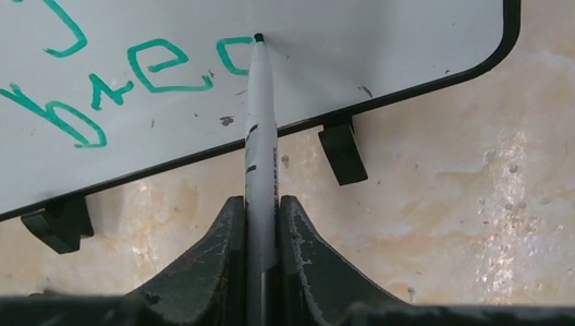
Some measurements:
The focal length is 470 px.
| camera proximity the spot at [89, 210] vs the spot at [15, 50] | the spot at [15, 50] |
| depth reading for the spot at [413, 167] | 8.4 inches |
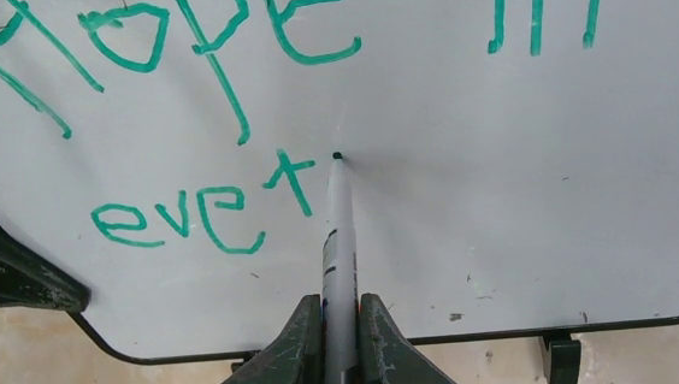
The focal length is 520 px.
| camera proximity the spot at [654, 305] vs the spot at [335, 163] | the spot at [335, 163] |
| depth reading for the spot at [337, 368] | 3.8 inches |
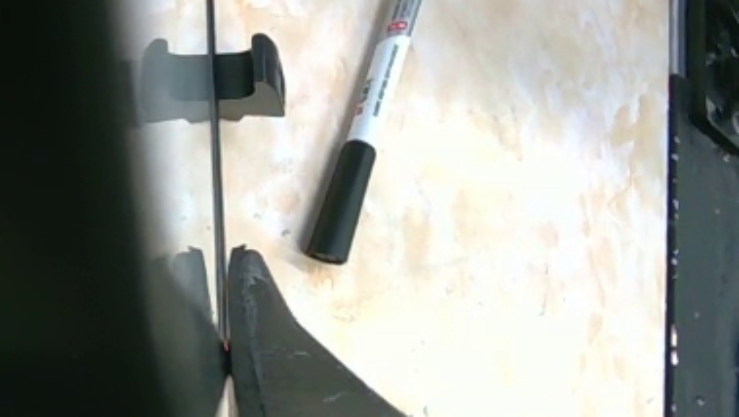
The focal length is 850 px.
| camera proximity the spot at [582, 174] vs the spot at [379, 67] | the spot at [379, 67] |
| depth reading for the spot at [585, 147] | 15.4 inches |
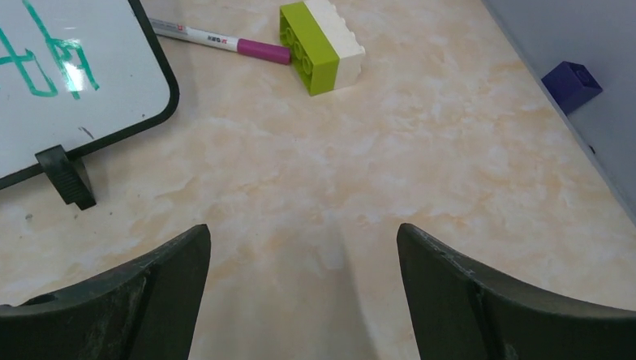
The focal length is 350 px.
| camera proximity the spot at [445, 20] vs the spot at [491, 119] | the spot at [491, 119] |
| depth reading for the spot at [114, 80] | 8.0 inches |
